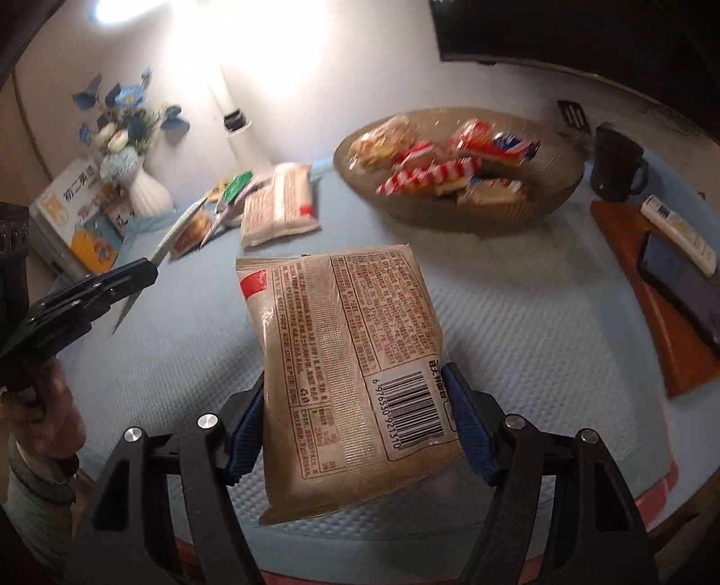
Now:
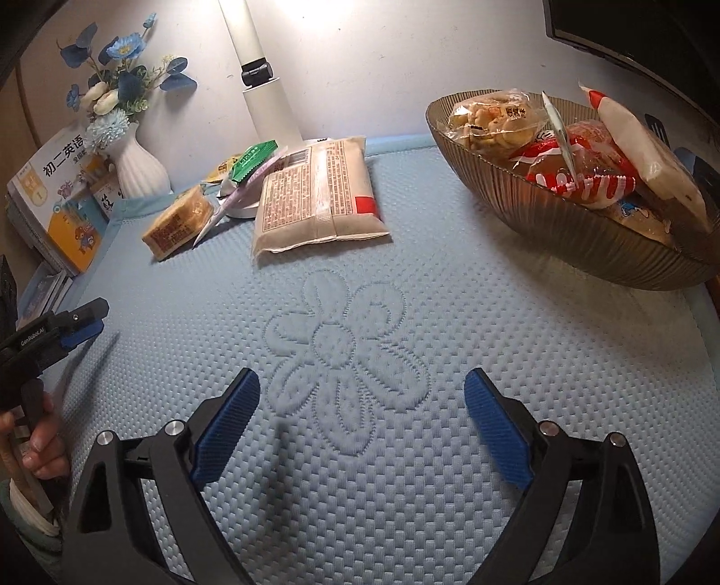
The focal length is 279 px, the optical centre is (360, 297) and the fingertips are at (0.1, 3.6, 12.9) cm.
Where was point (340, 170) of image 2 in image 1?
[292, 189]
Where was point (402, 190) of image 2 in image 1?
[332, 196]
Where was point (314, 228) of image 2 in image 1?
[275, 228]
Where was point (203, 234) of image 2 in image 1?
[206, 238]
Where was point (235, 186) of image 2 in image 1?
[226, 205]
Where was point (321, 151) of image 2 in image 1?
[280, 177]
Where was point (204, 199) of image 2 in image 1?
[205, 215]
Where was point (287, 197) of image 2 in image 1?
[259, 209]
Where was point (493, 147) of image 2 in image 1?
[375, 164]
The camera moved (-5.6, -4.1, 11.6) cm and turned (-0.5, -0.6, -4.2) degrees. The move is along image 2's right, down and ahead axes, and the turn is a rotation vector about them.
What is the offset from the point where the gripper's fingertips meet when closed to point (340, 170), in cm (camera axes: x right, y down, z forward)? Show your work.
Same point in image 1: (292, 189)
Lens distortion: too large to triangulate
Depth ≈ 20.8 cm
Right of the camera ≈ -1.6 cm
Down from the camera ≈ -10.2 cm
Offset = (right, down, depth) - fingertips = (-1.6, -10.2, 20.8) - (0.1, 3.6, 12.9) = (-1.7, -13.8, 7.9) cm
Between the fingers? no
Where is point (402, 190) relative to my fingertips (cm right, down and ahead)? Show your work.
Same point in image 1: (332, 196)
Lens distortion: small
With the camera's turn undone = (332, 196) rotated by (0.5, 0.6, 4.2) degrees = (342, 192)
Disparity in x = 342 - 402 = -60 px
Pixels from centre = 342 - 360 = -18 px
Depth = (focal length · move right - pixels from centre · move ahead) / disparity = (279 · (-5.6) - (-18) · 11.6) / (-60) = (-1562.4 - (-208.8)) / (-60) = -1353.6 / (-60) = 22.6 cm
Right of the camera ≈ 3.6 cm
Down from the camera ≈ -9.2 cm
Offset = (right, down, depth) - fingertips = (3.6, -9.2, 22.6) - (0.1, 3.6, 12.9) = (3.5, -12.8, 9.7) cm
Between the fingers? no
